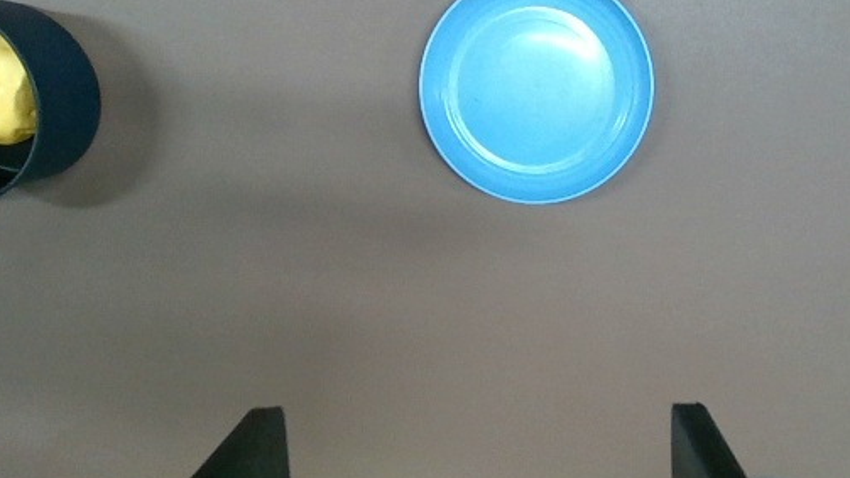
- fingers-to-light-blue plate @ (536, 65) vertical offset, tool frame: up by 110mm
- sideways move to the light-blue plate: right by 26mm
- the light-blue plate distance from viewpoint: 565mm
